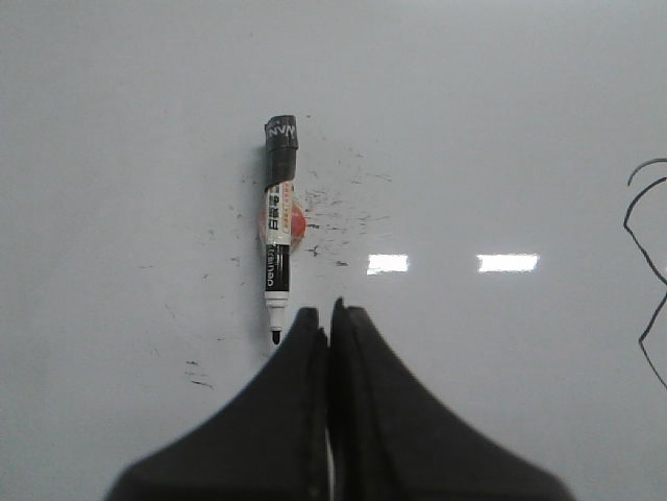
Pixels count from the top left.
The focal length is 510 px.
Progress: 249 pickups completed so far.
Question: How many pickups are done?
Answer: 249 pickups have been completed.

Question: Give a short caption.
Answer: Marker and red disc on a smudged white surface

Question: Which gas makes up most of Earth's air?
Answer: Nitrogen

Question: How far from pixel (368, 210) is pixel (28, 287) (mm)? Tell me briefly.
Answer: distance from pixel (28, 287) to pixel (368, 210) is roughly 222 mm

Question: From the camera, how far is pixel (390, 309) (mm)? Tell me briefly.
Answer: Judging by eye, pixel (390, 309) is 328 mm from the camera.

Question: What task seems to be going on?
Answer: The gripper seems to be approaching a marker, perhaps to pick it up.

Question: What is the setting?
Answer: A glossy white board with ink marks

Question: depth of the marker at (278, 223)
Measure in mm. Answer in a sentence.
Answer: From the lens, the marker at (278, 223) is about 307 mm away.

